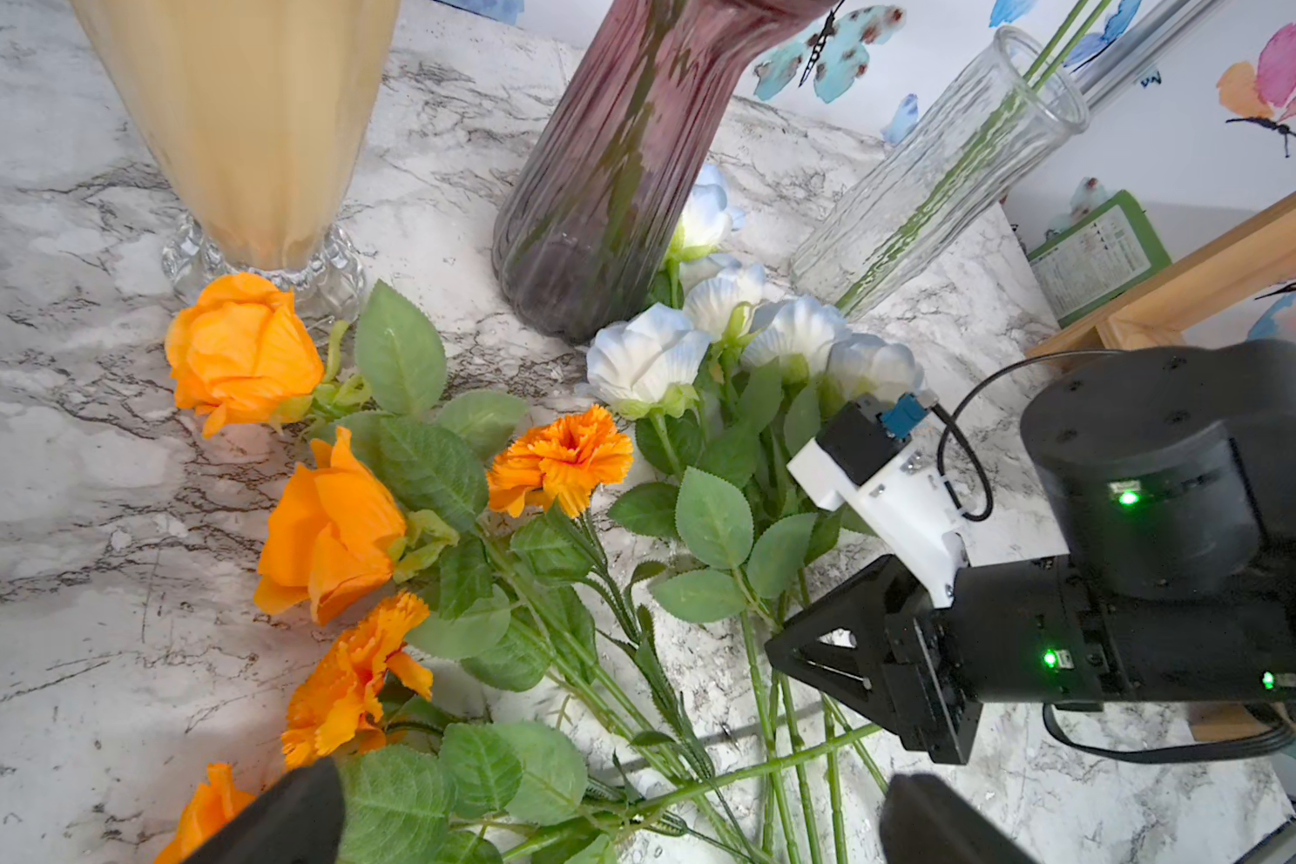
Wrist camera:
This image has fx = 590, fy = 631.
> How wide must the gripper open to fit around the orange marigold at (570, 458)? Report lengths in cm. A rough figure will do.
4 cm
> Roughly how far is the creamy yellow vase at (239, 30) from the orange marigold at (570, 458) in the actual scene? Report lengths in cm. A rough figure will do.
17 cm
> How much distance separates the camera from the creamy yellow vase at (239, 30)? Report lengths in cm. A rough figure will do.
17 cm
